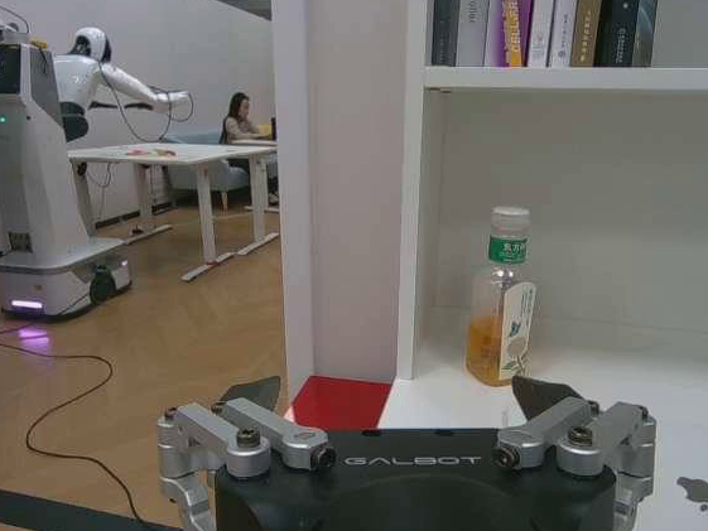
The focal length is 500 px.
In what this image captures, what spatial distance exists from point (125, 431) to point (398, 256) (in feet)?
4.41

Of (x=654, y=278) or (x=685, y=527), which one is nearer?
(x=685, y=527)

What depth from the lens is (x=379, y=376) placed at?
0.87 m

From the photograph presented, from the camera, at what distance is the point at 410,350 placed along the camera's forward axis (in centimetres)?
56.5

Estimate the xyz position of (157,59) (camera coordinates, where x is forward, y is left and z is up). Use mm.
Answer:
(4647, 1818, 1906)

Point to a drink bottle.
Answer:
[502,295]

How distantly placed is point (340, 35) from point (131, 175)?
4301mm

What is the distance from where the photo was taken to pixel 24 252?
244.3cm

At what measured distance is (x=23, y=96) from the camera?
7.288 ft

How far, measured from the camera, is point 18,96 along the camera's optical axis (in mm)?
2212

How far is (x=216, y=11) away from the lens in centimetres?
541.7

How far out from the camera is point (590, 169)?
2.215 ft

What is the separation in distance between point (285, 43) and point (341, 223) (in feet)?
0.93

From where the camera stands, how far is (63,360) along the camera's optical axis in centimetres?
214.4

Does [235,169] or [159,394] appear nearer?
[159,394]

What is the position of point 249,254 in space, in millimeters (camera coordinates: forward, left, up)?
(3629, 756, 83)

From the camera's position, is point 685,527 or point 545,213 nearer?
point 685,527

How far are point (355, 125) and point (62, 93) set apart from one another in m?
2.41
